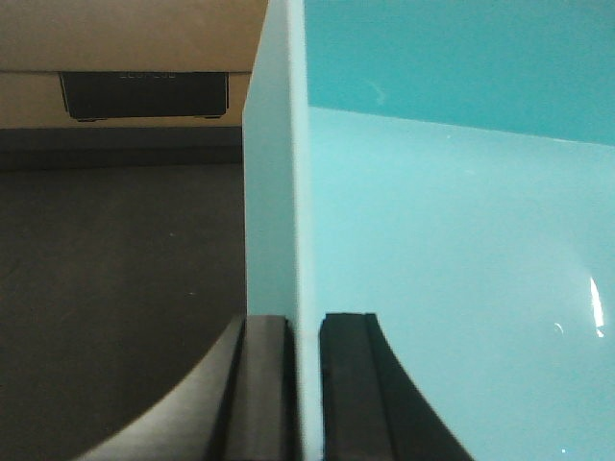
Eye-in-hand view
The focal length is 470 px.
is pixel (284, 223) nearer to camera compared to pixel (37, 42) Yes
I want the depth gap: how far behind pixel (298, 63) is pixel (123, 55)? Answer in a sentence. With pixel (298, 63) set to zero depth, pixel (123, 55) sits at 62.1 centimetres.
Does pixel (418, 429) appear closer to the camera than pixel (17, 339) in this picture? Yes
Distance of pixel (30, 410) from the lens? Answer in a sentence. The estimated depth of pixel (30, 410) from the camera is 50.6 centimetres.
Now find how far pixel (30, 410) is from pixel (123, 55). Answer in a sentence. distance from pixel (123, 55) to pixel (30, 410) is roughly 51.0 centimetres
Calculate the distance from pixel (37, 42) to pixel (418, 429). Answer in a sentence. Measured in 3D, the distance from pixel (37, 42) to pixel (418, 429) is 79.5 centimetres.
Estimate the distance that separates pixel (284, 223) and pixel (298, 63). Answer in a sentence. The 3D distance between pixel (284, 223) and pixel (298, 63) comes to 4.1 centimetres.
